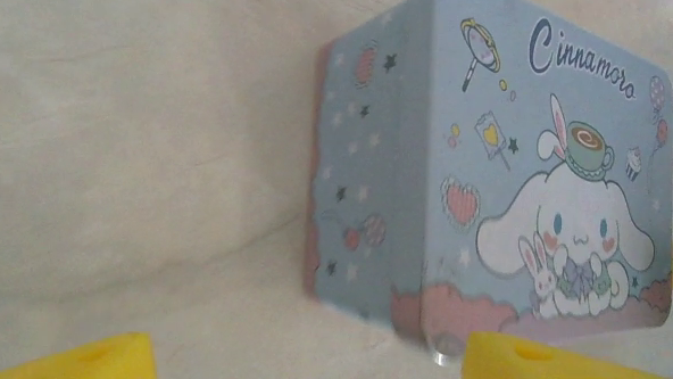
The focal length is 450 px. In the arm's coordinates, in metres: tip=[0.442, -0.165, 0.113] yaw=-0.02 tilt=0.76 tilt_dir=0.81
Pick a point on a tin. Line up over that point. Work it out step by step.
Tin: at (539, 198)
Spot straight below the gripper: (176, 296)
Offset right in the picture ≈ 0.112 m
Offset up in the picture ≈ 0.036 m
Picture right, in the arm's axes = (cos(yaw), sin(yaw)) = (cos(-0.02), sin(-0.02)) = (1.000, -0.020)
Picture up, in the arm's axes = (-sin(yaw), cos(yaw)) = (0.020, 1.000)
Move = offset right × picture right + offset up × picture up = 0.112 × (1.000, -0.020) + 0.036 × (0.020, 1.000) = (0.113, 0.034) m
New position = tip + move = (0.442, -0.165) + (0.113, 0.034) = (0.555, -0.131) m
Distance to move = √(0.113² + 0.034²) = 0.118 m
Lined up before moving (within 0.02 m)? 0.118 ≥ 0.02, so no
